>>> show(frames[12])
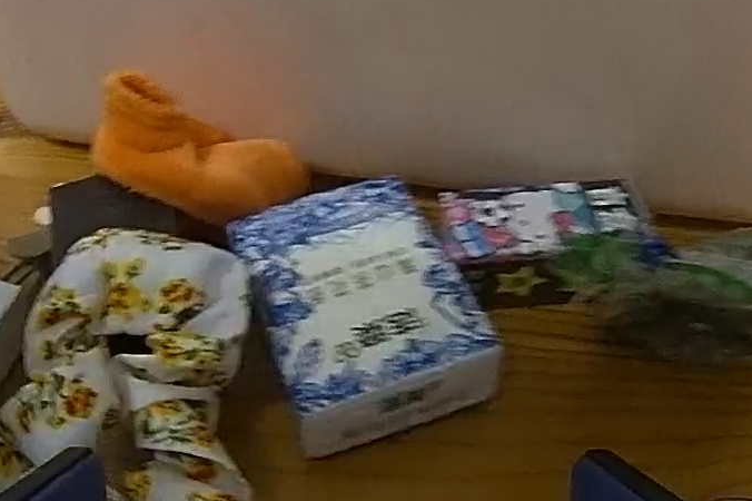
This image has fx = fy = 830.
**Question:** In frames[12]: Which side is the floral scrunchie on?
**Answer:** Left

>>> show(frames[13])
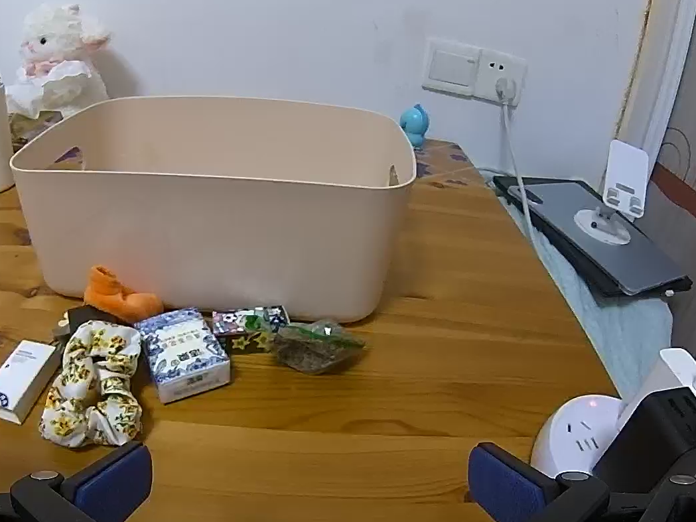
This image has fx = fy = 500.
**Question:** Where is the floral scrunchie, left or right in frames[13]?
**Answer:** Left

